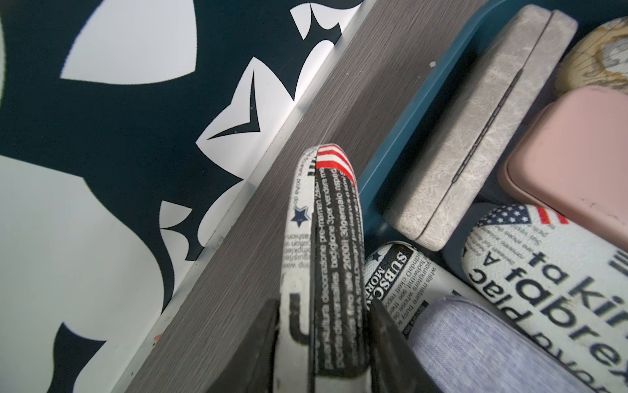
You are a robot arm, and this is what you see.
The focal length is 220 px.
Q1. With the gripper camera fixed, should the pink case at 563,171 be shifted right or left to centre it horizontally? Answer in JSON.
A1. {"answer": "left"}

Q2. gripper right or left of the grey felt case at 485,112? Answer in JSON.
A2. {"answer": "left"}

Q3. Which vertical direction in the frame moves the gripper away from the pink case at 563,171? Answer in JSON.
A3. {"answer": "down"}

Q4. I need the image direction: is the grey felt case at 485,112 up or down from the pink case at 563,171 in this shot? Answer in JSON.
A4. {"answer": "up"}

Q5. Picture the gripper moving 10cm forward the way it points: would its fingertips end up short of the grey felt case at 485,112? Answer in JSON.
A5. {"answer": false}

